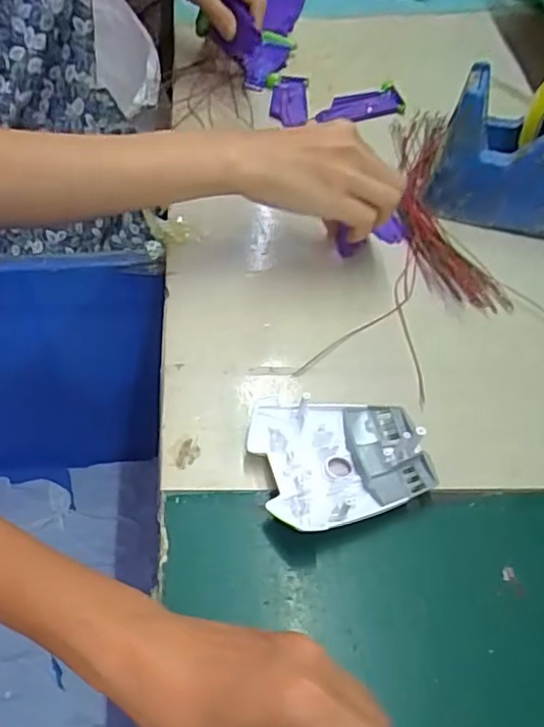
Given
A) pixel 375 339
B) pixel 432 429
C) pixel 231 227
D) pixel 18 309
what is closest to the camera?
pixel 432 429

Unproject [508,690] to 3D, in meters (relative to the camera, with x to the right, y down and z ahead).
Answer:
(0.130, 0.180, 0.309)

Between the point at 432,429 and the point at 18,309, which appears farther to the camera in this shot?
the point at 18,309

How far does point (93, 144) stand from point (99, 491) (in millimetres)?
503

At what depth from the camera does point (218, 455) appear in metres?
0.406

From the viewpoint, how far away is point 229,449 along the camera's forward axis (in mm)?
409

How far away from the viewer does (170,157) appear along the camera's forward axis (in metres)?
0.464

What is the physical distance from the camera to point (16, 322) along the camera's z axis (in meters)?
0.645

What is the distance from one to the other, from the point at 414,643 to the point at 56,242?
57.4cm

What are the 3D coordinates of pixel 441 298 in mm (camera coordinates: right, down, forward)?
(131, -40, 523)

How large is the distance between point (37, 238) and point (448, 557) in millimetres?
553

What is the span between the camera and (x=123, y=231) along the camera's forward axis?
790mm

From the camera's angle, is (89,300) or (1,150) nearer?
(1,150)

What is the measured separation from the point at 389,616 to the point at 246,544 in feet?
0.315

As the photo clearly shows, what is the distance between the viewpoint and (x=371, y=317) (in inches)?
19.92

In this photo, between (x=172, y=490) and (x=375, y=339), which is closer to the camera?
(x=172, y=490)

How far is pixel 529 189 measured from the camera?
22.14 inches

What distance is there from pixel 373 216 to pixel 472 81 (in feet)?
0.470

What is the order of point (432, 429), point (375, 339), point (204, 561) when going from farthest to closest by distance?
point (375, 339), point (432, 429), point (204, 561)

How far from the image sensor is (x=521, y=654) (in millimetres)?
327

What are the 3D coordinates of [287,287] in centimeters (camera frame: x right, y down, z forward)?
(1.0, -5.2, 52.8)

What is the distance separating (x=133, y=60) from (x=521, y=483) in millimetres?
1014

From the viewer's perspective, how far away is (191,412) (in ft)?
1.406
